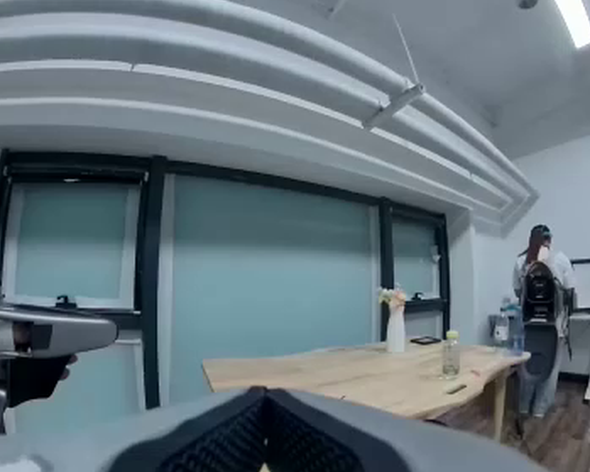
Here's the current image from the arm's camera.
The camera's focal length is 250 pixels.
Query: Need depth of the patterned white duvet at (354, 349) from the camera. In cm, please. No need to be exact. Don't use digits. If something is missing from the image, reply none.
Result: none
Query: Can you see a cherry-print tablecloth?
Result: No.
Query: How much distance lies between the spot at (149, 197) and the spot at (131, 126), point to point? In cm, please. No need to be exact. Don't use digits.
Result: Thirty-eight centimetres.
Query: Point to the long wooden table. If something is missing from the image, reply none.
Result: (377, 369)
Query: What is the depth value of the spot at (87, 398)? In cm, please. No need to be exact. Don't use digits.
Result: Ninety-four centimetres.
